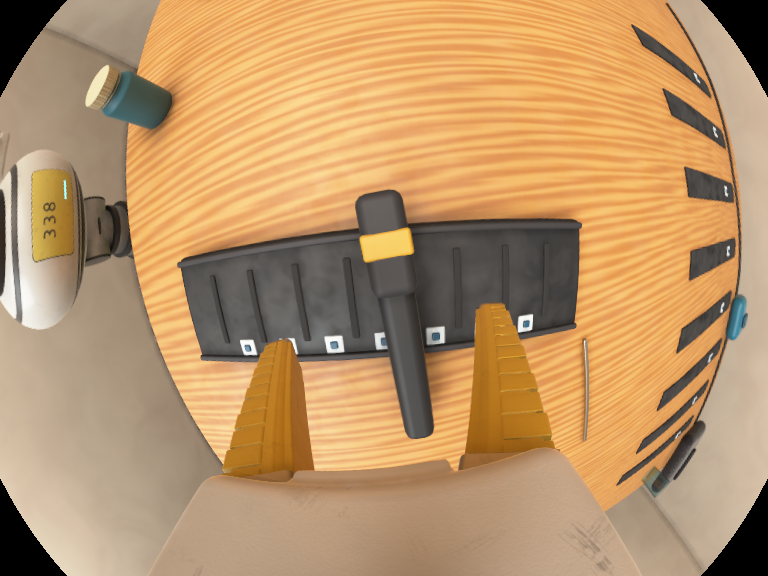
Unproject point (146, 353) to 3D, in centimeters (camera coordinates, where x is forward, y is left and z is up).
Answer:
(99.6, 135.4, -37.3)

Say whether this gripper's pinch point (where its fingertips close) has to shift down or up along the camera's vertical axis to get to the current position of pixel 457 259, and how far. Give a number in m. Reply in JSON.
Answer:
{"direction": "up", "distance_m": 0.064}

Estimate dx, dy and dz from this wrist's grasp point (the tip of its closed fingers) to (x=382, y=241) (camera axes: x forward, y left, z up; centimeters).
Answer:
(3.5, 0.2, 7.2)

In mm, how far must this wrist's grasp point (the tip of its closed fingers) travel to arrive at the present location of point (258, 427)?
102

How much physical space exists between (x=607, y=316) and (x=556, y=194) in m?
0.204

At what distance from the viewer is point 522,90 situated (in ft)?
0.722

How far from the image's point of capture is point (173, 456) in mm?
930

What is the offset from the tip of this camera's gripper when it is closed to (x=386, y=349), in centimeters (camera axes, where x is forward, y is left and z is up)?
(10.4, -0.2, -3.0)

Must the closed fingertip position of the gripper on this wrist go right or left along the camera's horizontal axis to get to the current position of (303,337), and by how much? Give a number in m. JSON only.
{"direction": "left", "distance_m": 0.089}

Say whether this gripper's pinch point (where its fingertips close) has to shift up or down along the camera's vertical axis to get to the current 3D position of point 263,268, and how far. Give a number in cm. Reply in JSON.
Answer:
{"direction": "up", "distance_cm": 5.6}

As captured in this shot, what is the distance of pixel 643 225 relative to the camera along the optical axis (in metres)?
0.252

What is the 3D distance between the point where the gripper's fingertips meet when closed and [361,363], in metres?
0.145

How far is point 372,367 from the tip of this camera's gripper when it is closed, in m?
0.146

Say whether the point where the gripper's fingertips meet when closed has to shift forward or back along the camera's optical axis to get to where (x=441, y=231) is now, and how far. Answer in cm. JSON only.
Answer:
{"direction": "forward", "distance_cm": 7.3}

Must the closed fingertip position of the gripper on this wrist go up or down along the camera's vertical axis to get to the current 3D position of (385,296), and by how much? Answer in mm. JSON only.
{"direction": "up", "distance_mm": 28}

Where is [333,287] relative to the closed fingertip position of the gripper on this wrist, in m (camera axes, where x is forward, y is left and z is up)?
(0.093, 0.052, 0.036)

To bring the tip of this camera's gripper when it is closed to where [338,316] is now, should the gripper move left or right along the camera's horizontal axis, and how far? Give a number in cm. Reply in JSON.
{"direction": "left", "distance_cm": 4.8}

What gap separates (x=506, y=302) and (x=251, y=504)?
0.900 feet

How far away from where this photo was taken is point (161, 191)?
247 millimetres

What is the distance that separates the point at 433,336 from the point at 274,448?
0.216m
